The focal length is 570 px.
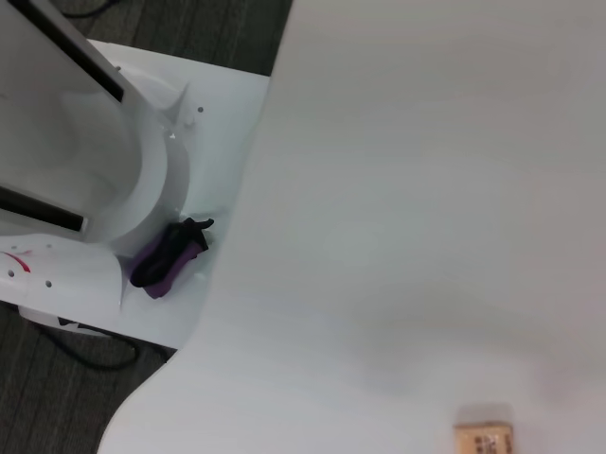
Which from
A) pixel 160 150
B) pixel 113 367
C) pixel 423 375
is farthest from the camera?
pixel 113 367

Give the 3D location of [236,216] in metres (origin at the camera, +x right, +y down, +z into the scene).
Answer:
(-0.034, -0.006, 0.267)

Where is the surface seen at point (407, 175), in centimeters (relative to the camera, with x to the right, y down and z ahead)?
(4.5, -2.4, 26.0)

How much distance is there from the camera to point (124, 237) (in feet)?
2.376

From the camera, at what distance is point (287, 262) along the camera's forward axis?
0.853 ft

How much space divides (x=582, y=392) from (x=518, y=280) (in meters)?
0.051

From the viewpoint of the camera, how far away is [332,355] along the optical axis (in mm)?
251

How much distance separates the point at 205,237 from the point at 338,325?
57.1cm

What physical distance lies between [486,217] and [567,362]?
0.226 feet

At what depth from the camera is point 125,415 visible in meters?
0.258

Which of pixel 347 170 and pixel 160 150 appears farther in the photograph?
pixel 160 150

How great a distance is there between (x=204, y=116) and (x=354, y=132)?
23.90 inches

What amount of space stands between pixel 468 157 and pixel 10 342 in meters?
1.117

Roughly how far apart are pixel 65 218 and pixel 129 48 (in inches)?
13.82

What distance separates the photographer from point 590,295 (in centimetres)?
24.3

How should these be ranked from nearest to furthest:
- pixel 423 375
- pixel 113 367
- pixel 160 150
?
pixel 423 375
pixel 160 150
pixel 113 367

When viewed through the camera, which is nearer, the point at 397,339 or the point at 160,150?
the point at 397,339

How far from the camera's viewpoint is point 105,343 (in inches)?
43.57

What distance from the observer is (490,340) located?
9.64 inches

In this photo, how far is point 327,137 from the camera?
0.878 feet

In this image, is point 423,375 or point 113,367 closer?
point 423,375

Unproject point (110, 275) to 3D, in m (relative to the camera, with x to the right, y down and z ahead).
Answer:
(-0.281, 0.067, 0.813)

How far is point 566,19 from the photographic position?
10.40 inches
